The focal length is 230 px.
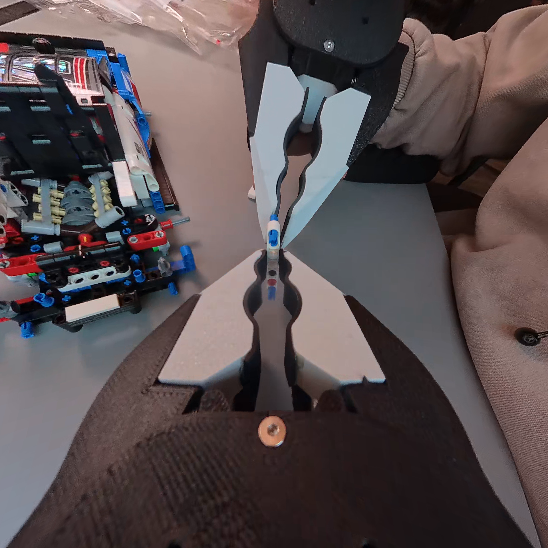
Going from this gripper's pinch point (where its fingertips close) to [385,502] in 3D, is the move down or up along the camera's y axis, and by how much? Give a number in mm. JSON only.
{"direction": "down", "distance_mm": 55}

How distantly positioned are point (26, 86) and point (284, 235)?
0.15 m

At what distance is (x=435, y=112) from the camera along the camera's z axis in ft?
0.82

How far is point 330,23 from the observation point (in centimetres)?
12.5

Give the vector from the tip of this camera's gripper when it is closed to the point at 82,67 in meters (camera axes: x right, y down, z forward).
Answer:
(-0.135, -0.131, 0.009)

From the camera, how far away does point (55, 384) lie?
128 millimetres

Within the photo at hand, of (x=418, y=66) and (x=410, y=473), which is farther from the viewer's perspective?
(x=418, y=66)

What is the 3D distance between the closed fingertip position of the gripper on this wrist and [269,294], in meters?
0.03

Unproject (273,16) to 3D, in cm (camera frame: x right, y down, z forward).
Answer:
(0.0, -14.3, 12.7)

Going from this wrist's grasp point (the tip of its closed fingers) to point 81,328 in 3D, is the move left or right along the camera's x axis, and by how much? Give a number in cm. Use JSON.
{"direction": "left", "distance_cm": 11.4}

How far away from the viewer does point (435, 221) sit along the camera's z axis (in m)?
0.27

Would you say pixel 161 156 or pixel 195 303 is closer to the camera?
pixel 195 303

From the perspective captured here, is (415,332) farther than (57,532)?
Yes

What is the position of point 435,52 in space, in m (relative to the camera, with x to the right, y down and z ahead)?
(0.146, -0.201, 0.208)

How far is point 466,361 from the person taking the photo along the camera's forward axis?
0.19m

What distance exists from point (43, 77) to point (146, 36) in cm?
37.3

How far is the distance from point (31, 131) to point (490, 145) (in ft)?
1.38

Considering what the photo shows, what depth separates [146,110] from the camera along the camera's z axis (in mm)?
267

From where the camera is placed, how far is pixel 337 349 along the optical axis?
2.88 inches

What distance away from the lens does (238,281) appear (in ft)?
0.34

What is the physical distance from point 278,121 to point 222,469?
0.16 m

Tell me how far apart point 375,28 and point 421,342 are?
0.695 ft

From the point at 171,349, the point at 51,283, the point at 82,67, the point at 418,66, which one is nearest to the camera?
the point at 171,349

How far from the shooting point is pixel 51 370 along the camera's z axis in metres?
0.13

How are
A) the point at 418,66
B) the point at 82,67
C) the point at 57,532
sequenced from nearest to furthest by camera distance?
the point at 57,532 → the point at 82,67 → the point at 418,66

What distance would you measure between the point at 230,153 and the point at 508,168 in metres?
0.28

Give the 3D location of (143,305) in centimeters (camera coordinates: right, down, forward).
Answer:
(-9.1, 2.2, 15.9)
